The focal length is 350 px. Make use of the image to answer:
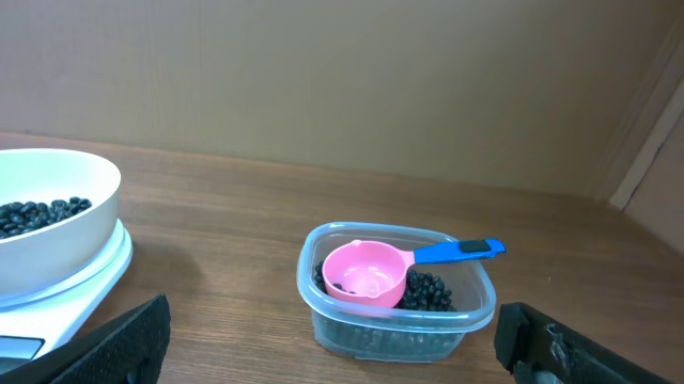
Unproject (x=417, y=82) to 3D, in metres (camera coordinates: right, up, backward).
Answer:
(0.130, 0.179, -0.568)

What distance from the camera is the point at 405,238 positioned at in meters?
0.338

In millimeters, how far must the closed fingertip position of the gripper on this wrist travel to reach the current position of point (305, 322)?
242

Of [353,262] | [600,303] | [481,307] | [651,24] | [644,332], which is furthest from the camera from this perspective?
[651,24]

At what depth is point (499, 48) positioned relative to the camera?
1.780 feet

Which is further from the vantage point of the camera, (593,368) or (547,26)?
(547,26)

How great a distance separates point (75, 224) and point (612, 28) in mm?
730

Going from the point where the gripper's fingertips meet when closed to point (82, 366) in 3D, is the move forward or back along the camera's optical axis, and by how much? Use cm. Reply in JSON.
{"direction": "back", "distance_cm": 3.2}

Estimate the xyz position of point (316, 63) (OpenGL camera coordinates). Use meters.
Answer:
(-0.034, 0.205, -0.555)

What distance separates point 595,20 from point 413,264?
51.4cm

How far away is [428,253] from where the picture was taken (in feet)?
0.994

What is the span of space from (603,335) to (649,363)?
0.037 metres

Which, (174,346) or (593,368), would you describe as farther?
(174,346)

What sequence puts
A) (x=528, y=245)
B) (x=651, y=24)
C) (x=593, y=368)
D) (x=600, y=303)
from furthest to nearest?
(x=651, y=24)
(x=528, y=245)
(x=600, y=303)
(x=593, y=368)

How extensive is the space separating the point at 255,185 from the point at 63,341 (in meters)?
0.318

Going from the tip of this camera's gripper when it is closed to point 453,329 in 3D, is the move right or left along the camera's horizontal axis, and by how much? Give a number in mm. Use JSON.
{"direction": "right", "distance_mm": 83}

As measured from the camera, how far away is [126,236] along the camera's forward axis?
35.5cm

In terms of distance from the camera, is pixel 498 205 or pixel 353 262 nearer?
pixel 353 262

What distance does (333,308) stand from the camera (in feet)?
0.807

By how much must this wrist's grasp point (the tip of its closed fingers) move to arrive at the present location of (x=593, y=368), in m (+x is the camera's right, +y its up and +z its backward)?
(0.047, 0.002, 0.032)

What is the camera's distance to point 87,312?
0.920 feet

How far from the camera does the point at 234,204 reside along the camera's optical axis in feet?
1.587

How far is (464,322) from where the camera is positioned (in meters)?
0.250

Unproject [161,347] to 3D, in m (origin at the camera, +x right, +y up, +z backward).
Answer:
(-0.047, -0.041, -0.091)

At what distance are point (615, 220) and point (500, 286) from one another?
35.1cm

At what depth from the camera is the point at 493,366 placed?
302 mm

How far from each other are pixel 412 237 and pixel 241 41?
411mm
